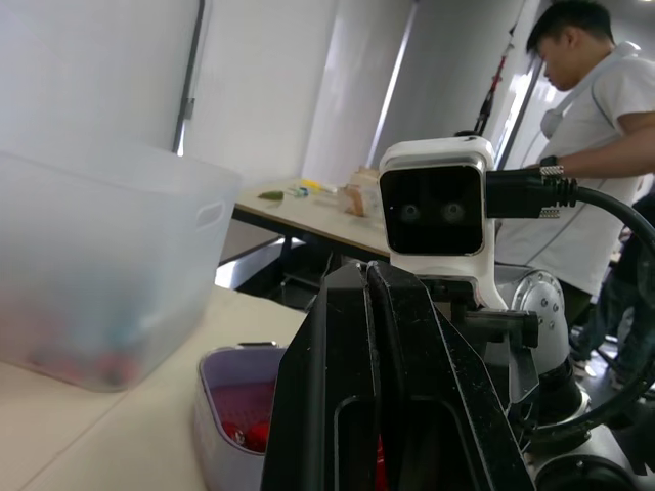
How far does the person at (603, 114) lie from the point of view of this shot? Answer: Approximately 98.7 cm.
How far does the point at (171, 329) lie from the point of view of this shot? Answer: Approximately 47.5 cm.
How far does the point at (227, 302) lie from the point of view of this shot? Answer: Approximately 68.8 cm.
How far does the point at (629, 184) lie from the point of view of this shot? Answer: Approximately 98.0 cm.
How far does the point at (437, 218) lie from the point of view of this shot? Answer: Approximately 16.8 cm.
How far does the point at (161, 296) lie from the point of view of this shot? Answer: Approximately 42.2 cm.
